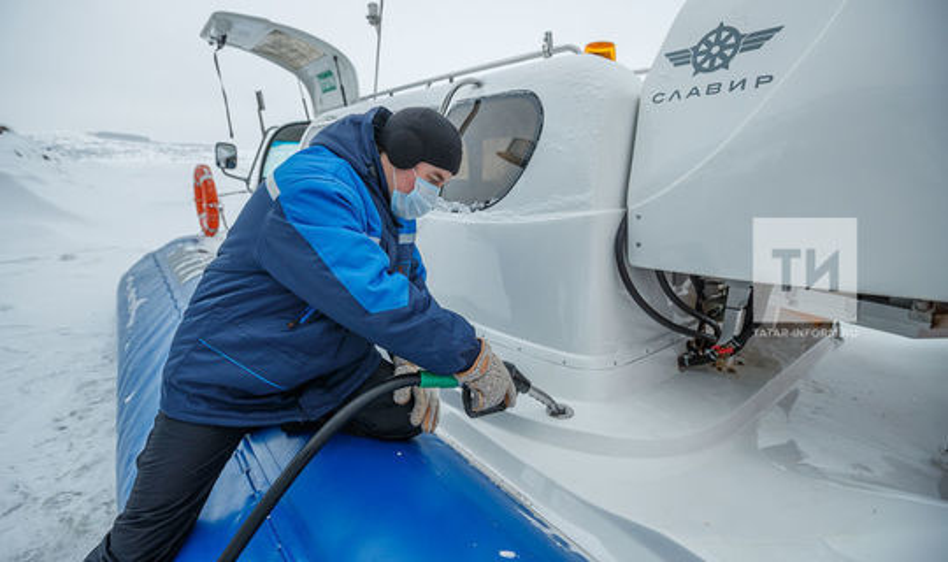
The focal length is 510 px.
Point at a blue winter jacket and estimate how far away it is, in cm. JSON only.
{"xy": [309, 294], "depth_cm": 106.4}
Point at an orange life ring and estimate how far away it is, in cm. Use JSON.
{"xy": [206, 201], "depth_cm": 484.4}
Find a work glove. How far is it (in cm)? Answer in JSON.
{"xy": [488, 381], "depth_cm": 122.3}
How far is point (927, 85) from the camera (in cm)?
96.1
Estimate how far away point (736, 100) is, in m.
1.21
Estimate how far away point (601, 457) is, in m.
1.43
